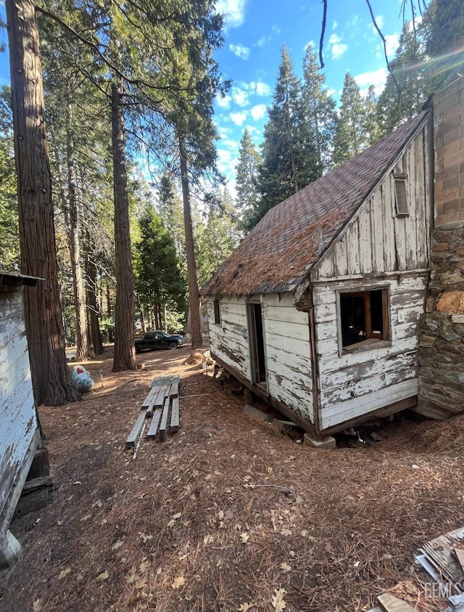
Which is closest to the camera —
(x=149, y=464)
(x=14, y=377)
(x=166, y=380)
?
(x=14, y=377)

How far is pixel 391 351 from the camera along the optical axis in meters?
5.24

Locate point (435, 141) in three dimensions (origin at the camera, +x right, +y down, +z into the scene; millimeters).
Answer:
(4207, -3390, 5332)

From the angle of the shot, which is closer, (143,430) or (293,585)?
(293,585)

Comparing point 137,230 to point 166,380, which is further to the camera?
point 137,230

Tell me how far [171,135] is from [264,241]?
601 cm

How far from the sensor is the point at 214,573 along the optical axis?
2264mm

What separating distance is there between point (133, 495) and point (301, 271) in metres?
4.02

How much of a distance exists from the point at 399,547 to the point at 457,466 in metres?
1.94

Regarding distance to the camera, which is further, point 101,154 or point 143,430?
point 101,154

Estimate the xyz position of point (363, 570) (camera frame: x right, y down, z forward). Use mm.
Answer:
(1106, 2218, 2166)

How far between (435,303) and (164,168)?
1076 cm

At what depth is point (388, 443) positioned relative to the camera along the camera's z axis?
514 centimetres

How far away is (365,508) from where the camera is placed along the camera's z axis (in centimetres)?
283

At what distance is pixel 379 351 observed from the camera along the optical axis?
5.11 meters

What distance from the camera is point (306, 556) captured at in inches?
92.4

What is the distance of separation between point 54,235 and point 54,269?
2.77 feet

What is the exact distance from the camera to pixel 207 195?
1279 centimetres

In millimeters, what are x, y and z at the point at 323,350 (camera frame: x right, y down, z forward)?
(1604, 774, 4508)

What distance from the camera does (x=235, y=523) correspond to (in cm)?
276

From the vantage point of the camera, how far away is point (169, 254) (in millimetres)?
22125

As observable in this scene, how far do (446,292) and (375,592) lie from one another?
5235mm

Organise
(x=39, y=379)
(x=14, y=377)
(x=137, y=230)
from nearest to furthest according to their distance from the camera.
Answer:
(x=14, y=377) → (x=39, y=379) → (x=137, y=230)
